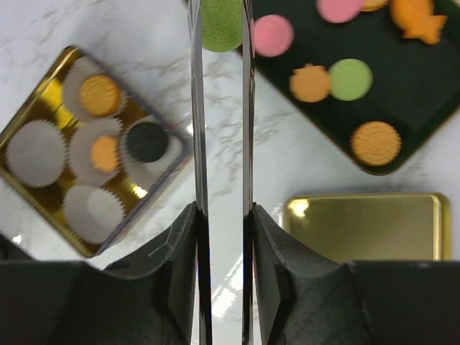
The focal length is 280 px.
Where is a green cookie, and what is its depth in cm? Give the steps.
Position in the image: (350, 75)
Edges: (330, 79), (371, 79)
Apparent size = 371 - 330 = 41 px
Actual size ≈ 4.3 cm
Distance from the camera = focal length · actual size / apparent size = 280 · 4.3 / 41 = 29.4 cm
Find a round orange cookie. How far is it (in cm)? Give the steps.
Position in the image: (99, 93)
Edges: (100, 75), (100, 116)
Apparent size = 116 - 75 = 41 px
Actual size ≈ 4.9 cm
Distance from the camera = focal length · actual size / apparent size = 280 · 4.9 / 41 = 33.5 cm
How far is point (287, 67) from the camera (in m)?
0.32
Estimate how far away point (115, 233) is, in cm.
30.6
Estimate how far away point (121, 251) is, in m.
0.36
